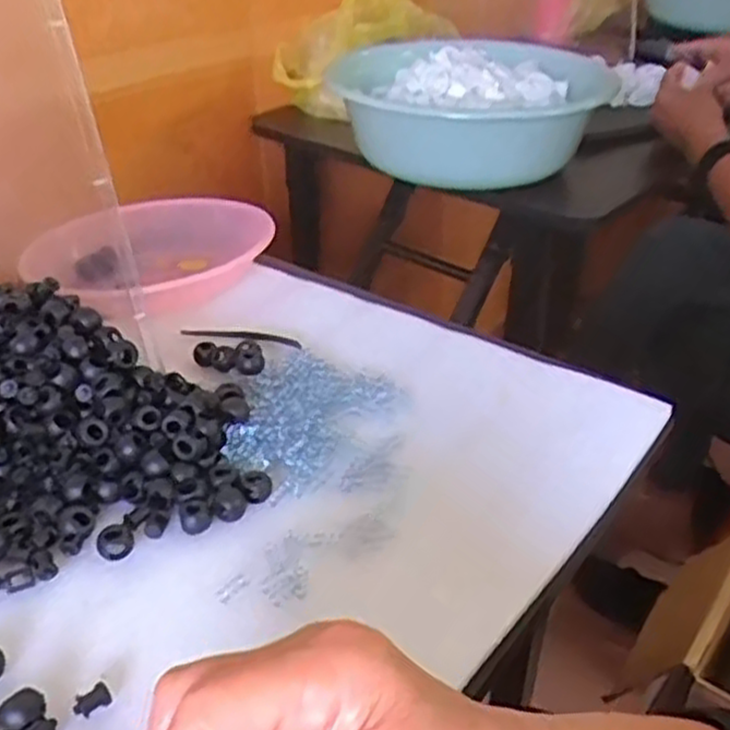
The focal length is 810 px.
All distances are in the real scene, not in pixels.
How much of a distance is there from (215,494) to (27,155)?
0.203 metres

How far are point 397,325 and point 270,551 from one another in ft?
0.714

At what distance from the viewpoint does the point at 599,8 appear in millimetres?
1173

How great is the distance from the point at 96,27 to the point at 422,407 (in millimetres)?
804

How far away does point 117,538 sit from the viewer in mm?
400

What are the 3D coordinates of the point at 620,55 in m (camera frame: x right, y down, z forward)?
(0.366, -0.443, 1.163)

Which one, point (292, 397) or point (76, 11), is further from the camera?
point (76, 11)

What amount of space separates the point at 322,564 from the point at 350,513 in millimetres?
37

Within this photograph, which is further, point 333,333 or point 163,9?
point 163,9

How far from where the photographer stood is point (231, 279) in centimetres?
63.9

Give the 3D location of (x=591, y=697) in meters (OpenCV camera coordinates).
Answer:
(0.374, 0.548, 1.320)

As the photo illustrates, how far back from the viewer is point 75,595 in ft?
1.255

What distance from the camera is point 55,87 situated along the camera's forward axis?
39.9cm

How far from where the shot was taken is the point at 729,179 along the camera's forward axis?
80.8 cm

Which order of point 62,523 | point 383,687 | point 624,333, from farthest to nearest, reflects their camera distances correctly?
point 624,333 > point 62,523 > point 383,687

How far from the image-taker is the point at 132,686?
337mm

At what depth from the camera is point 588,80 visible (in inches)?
32.39

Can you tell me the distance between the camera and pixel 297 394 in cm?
49.9

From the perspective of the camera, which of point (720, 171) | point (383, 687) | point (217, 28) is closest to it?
point (383, 687)

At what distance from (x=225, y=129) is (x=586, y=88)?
1.419 feet

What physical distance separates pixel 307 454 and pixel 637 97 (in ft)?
2.472

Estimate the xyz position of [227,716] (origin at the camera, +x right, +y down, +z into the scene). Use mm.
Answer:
(-39, 100, 228)
